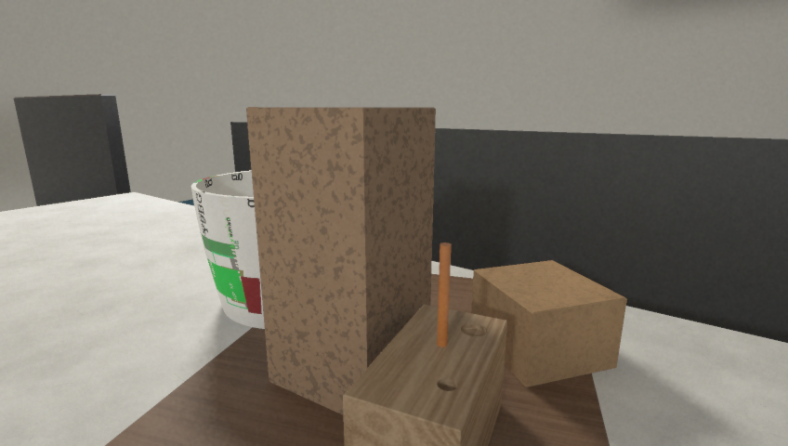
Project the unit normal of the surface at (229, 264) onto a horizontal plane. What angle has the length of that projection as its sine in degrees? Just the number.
82

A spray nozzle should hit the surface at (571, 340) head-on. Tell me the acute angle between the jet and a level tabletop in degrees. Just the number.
0

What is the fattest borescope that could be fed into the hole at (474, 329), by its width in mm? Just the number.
15

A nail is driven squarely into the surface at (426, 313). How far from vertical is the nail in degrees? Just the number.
0

